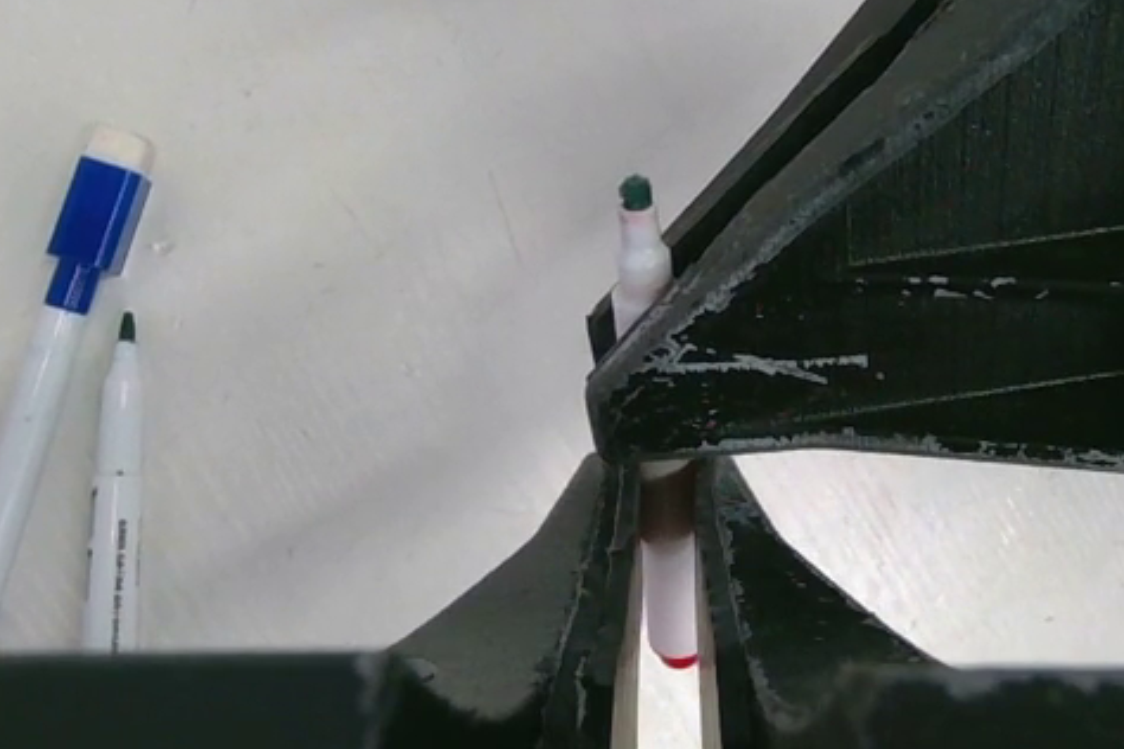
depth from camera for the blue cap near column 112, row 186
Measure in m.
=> About 0.221 m.
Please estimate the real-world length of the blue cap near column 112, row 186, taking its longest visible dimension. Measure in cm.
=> About 4.1 cm.
